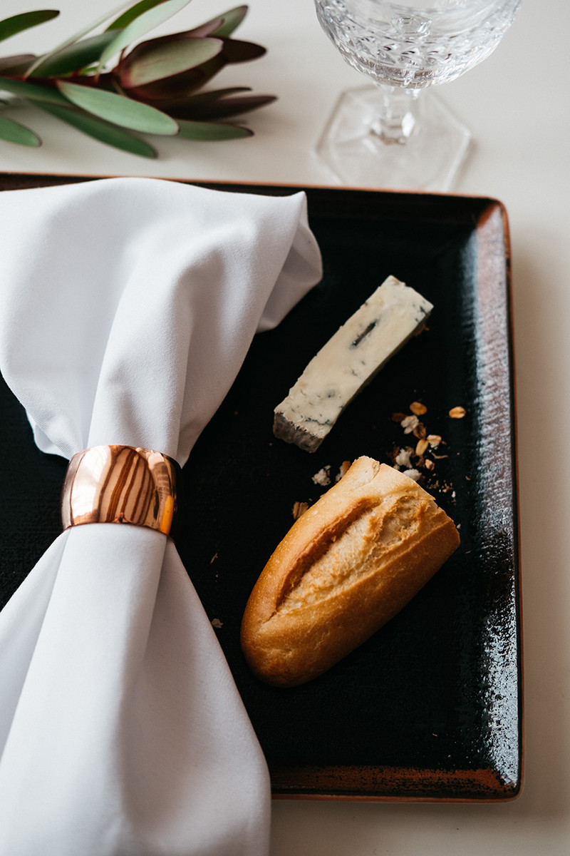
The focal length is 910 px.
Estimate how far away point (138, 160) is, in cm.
42.5
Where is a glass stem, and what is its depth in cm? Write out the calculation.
Location: (395, 114)
Edge pixels: (390, 142), (401, 86)
Span in pixels = sqrt((401 - 390)**2 + (142 - 86)**2) = 57 px
True span ~ 2.7 cm
Depth = focal length * true span / span in pixels = 910 * 2.7 / 57 = 43.1 cm
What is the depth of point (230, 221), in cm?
36.0
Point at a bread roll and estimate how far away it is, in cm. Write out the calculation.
Location: (343, 572)
Edge pixels: (253, 671), (420, 488)
Span in pixels = sqrt((420 - 253)**2 + (671 - 488)**2) = 248 px
True span ~ 8.9 cm
Depth = focal length * true span / span in pixels = 910 * 8.9 / 248 = 32.7 cm
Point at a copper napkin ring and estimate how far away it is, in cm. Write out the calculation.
Location: (120, 488)
Edge pixels: (63, 487), (175, 488)
Span in pixels = sqrt((175 - 63)**2 + (488 - 487)**2) = 112 px
True span ~ 3.9 cm
Depth = focal length * true span / span in pixels = 910 * 3.9 / 112 = 31.7 cm
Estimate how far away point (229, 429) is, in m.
0.365
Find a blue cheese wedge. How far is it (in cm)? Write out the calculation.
Location: (348, 362)
Edge pixels: (282, 439), (414, 290)
Span in pixels = sqrt((414 - 282)**2 + (439 - 290)**2) = 199 px
True span ~ 8.0 cm
Depth = focal length * true span / span in pixels = 910 * 8.0 / 199 = 36.6 cm
